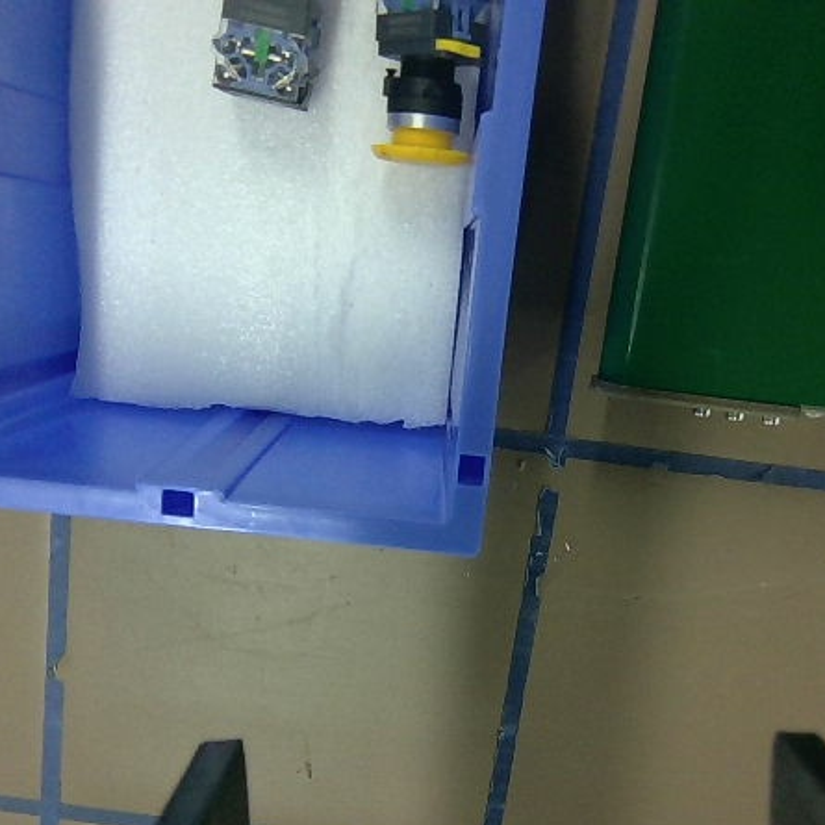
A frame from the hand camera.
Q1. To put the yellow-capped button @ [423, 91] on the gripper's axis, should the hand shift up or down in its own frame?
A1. up

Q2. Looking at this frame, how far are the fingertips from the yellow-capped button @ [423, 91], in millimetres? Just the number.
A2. 258

